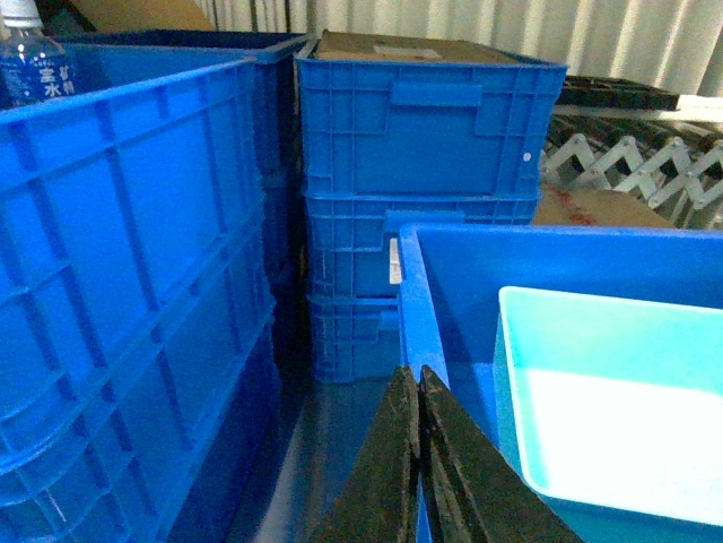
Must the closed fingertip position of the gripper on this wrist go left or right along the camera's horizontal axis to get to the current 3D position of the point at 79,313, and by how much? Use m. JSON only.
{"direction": "left", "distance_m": 0.176}

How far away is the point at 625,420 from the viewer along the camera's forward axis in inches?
17.98

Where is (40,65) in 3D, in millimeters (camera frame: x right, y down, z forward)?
(-343, -225, 473)

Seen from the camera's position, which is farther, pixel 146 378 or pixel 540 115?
pixel 540 115

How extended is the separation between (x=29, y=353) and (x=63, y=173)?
0.096 meters

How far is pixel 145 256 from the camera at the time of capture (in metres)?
0.323

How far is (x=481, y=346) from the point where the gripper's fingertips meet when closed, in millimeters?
441

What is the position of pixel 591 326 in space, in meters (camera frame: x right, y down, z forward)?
(0.229, 0.046, 0.476)

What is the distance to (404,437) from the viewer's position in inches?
3.04

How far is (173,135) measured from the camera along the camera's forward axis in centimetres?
35.8

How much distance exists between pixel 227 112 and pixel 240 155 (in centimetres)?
4.9

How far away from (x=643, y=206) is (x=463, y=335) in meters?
0.710

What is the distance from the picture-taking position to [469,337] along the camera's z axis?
0.516m

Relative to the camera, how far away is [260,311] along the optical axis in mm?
603

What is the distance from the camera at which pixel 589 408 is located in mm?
466

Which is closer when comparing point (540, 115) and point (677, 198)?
point (540, 115)

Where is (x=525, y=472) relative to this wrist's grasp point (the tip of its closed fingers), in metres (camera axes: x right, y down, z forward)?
(0.089, 0.098, 0.190)

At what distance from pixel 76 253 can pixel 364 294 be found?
1.422ft

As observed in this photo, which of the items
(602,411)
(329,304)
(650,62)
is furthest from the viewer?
(650,62)

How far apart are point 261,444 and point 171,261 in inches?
14.24

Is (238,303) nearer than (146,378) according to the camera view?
No

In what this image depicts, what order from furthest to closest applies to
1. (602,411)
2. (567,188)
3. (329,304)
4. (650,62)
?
(650,62) → (567,188) → (329,304) → (602,411)

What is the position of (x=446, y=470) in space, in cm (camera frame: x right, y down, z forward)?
(1.3, 3.2, 7.7)

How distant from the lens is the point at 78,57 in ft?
1.776

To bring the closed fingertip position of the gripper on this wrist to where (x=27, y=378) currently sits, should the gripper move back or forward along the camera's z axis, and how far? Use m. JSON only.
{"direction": "forward", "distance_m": 0.131}

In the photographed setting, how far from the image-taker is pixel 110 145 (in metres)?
0.278

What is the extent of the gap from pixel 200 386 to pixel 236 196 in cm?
20.2
